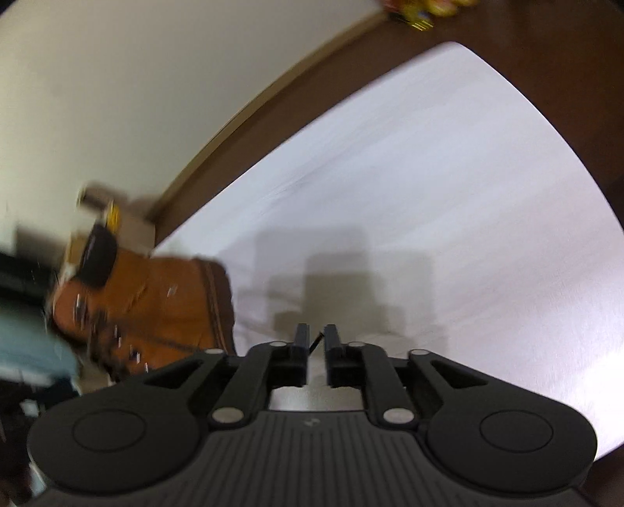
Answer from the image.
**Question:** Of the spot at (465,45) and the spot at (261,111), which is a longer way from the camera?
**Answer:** The spot at (261,111) is the farther one.

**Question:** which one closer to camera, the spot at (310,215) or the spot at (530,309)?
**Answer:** Looks like the spot at (530,309).

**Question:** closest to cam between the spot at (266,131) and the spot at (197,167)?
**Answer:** Going with the spot at (266,131).

